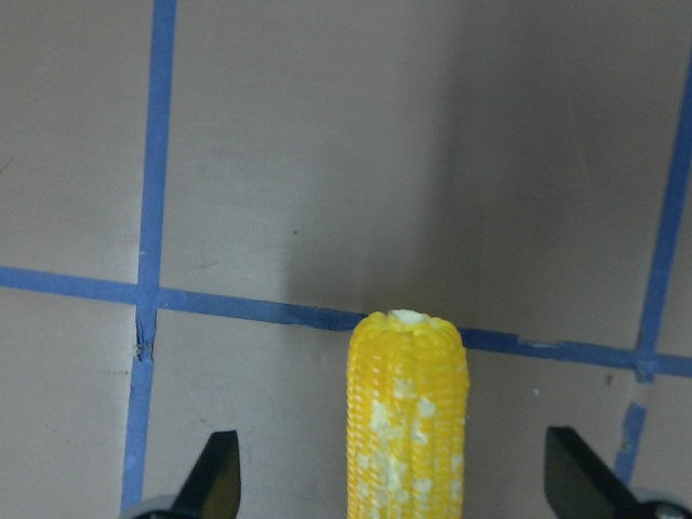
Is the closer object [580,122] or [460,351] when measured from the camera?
[460,351]

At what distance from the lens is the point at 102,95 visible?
0.220 metres

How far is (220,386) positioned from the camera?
0.240 metres

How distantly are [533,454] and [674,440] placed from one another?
0.070 meters

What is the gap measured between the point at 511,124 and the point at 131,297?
190mm

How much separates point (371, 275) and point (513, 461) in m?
0.116

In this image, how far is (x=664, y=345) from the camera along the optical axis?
238 millimetres

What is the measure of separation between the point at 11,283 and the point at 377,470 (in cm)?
18.6

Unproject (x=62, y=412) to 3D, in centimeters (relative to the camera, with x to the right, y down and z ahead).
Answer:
(-13.8, 7.3, 24.1)

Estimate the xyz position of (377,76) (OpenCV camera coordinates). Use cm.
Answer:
(1.3, -8.1, 22.0)

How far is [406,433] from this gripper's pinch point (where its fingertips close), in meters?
0.035

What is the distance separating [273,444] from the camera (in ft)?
0.800

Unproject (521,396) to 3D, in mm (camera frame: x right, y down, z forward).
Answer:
(83, 65, 241)

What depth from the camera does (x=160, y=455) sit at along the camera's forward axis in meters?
0.244

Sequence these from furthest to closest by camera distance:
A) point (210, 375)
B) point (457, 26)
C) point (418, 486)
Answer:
point (210, 375), point (457, 26), point (418, 486)

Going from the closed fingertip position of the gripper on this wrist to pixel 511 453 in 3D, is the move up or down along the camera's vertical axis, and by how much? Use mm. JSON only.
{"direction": "down", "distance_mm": 37}

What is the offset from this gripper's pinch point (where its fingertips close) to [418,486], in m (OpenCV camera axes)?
(0.015, 0.030, 0.035)

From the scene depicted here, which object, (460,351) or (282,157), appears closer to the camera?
(460,351)

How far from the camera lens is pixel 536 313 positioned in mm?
235

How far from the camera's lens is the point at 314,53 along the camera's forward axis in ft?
0.716

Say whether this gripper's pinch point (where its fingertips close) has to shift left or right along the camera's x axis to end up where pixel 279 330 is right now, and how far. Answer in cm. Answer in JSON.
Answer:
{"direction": "left", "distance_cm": 4.5}

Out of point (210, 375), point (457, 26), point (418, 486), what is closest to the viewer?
point (418, 486)

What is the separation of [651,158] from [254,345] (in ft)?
0.659

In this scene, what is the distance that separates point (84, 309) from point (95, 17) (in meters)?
0.130

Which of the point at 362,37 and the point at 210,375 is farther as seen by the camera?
the point at 210,375

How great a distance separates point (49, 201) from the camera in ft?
0.743

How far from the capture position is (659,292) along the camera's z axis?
9.23 inches
